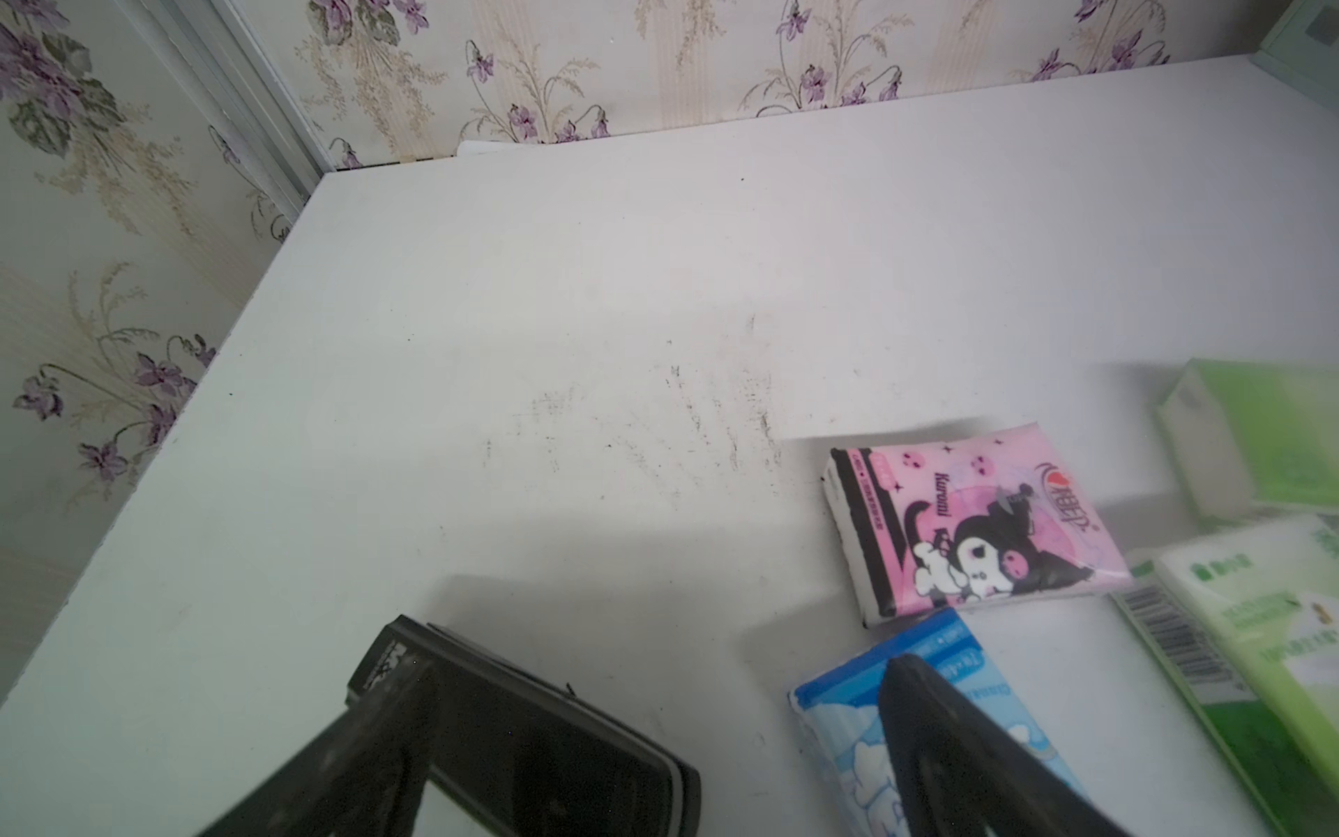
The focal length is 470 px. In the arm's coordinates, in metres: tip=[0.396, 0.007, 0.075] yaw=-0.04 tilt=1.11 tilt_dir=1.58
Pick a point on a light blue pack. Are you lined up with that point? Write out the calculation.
Light blue pack: pixel (834, 717)
Where the gripper would land if it went straight down: (683, 717)
Error right in the picture ≈ 0.042 m
Error up in the picture ≈ -0.002 m
Picture right, in the arm's axes = (cos(yaw), sin(yaw)) = (cos(-0.04), sin(-0.04)) = (0.999, -0.040)
Picture up, in the arm's axes = (-sin(yaw), cos(yaw)) = (0.040, 0.999)
Move = error right × picture right + error up × picture up = 0.042 × (0.999, -0.040) + (-0.002) × (0.040, 0.999) = (0.042, -0.004) m
Target = tip + move = (0.396, 0.007) + (0.042, -0.004) = (0.438, 0.003) m
Length of the move = √(0.042² + (-0.004)²) = 0.042 m
Lined up (within 0.02 m)? 0.042 ≥ 0.02, so no
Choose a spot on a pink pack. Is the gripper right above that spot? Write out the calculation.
Pink pack: pixel (971, 536)
Where the gripper would land if it went straight down: (683, 717)
Error right in the picture ≈ 0.092 m
Error up in the picture ≈ 0.042 m
Picture right, in the arm's axes = (cos(yaw), sin(yaw)) = (cos(-0.04), sin(-0.04)) = (0.999, -0.040)
Picture up, in the arm's axes = (-sin(yaw), cos(yaw)) = (0.040, 0.999)
Move = error right × picture right + error up × picture up = 0.092 × (0.999, -0.040) + 0.042 × (0.040, 0.999) = (0.094, 0.038) m
Target = tip + move = (0.396, 0.007) + (0.094, 0.038) = (0.490, 0.045) m
Length of the move = √(0.094² + 0.038²) = 0.101 m
Lined up (within 0.02 m)? 0.101 ≥ 0.02, so no
